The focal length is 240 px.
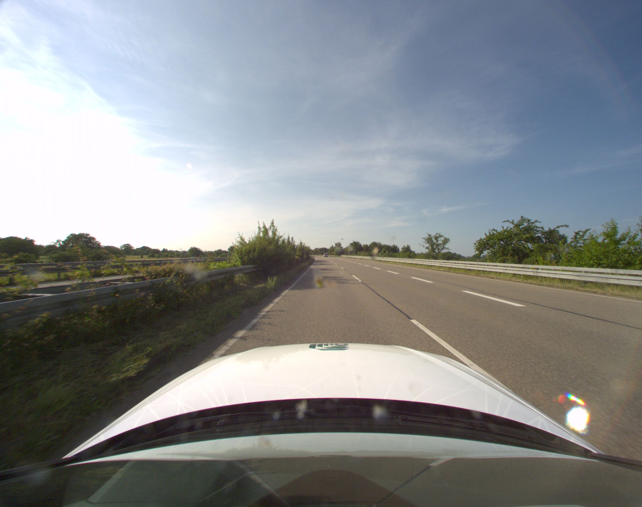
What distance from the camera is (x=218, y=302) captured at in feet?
22.1

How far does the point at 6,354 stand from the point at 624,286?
1554 centimetres

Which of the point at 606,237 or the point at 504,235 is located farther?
the point at 504,235

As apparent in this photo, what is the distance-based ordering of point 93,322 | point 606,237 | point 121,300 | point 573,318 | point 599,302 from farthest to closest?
point 606,237
point 599,302
point 573,318
point 121,300
point 93,322

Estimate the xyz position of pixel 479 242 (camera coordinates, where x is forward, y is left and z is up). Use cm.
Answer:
(3193, -2052, 118)

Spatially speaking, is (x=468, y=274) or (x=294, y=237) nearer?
(x=468, y=274)

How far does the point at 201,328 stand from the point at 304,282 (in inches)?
353

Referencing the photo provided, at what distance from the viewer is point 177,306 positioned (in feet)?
18.5

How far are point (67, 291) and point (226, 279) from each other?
4488mm

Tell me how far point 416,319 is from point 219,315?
452cm

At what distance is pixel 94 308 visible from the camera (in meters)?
3.32

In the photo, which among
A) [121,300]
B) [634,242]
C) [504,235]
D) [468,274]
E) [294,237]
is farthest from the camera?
[504,235]

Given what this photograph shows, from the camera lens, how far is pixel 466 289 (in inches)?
410

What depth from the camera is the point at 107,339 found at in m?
3.62

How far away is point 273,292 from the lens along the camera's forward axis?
9.96 metres

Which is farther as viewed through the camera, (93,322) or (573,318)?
(573,318)

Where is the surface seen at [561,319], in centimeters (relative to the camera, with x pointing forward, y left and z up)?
(555, -545, -155)

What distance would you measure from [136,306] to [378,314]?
200 inches

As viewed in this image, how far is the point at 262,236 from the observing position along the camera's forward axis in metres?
15.0

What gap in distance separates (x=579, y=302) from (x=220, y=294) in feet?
37.2

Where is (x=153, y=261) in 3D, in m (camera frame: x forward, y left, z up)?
(20.34, 14.59, -0.74)

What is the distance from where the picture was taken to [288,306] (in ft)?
23.7

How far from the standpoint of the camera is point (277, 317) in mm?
5911
